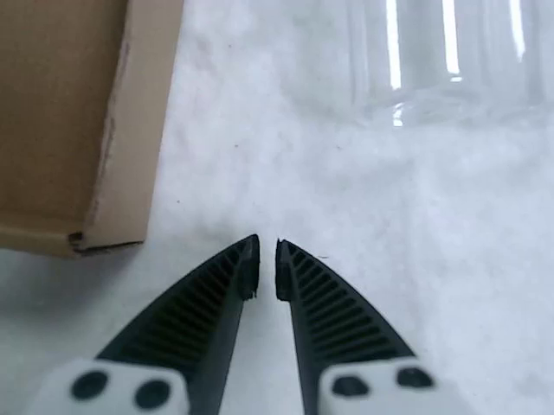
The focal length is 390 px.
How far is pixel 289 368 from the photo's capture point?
138 millimetres

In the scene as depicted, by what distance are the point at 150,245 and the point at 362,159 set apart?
3.25 inches

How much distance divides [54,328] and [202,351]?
0.256 feet

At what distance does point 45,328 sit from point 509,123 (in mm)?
183

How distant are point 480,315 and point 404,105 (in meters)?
0.082

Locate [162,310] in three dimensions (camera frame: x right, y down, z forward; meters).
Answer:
(-0.031, 0.026, 0.099)

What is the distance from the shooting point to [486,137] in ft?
0.483

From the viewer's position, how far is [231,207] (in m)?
0.140

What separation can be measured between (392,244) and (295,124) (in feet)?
0.185

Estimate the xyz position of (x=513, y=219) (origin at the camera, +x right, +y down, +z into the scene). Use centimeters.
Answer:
(8.5, 0.4, 14.6)

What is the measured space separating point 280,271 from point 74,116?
95mm

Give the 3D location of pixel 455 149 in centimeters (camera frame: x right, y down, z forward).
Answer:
(6.3, -2.2, 14.6)

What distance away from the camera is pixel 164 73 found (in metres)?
0.134

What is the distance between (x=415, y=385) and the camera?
0.076m

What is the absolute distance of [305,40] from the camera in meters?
0.146

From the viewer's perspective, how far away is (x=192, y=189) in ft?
0.459

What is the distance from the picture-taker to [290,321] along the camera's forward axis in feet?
0.456

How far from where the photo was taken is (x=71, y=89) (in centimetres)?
14.3
